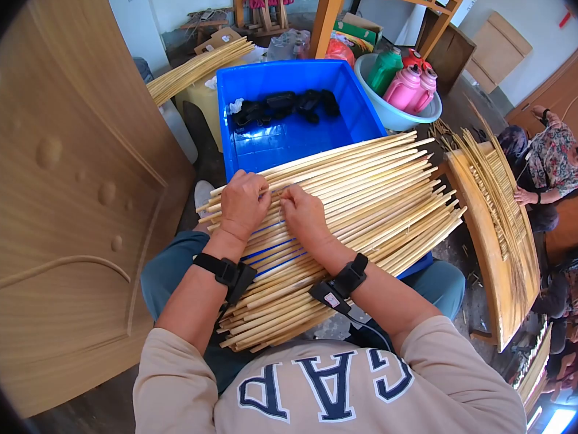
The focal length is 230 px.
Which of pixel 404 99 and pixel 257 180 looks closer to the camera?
pixel 257 180

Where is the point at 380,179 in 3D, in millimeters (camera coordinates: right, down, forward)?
(198, -80, 453)

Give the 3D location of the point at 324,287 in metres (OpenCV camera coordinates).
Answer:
(0.054, 0.109, 0.330)

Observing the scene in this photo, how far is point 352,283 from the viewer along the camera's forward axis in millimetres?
313

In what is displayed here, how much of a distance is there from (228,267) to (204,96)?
59.0cm

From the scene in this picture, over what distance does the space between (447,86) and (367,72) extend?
82.6 centimetres

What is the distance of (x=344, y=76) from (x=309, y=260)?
1.880 feet

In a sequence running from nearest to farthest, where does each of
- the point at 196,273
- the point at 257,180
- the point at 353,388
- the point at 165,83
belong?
1. the point at 353,388
2. the point at 196,273
3. the point at 257,180
4. the point at 165,83

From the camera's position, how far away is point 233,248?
1.062 ft

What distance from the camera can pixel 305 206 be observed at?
0.349 meters

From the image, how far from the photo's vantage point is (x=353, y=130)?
63.1 cm

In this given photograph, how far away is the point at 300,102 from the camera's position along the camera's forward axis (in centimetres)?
66.1

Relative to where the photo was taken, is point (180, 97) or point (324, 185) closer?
point (324, 185)

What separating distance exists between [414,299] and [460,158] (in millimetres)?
758

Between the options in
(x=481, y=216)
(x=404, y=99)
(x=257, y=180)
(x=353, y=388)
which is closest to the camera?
(x=353, y=388)

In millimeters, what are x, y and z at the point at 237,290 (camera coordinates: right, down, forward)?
(-83, 117, 341)

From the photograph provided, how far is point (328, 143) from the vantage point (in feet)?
2.206

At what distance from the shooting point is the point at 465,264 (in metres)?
0.858

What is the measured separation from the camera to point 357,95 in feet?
1.826

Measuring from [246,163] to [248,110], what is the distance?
19.5 centimetres

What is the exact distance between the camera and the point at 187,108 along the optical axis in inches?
34.48

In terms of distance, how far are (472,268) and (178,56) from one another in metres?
2.034

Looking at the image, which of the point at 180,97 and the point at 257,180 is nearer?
the point at 257,180
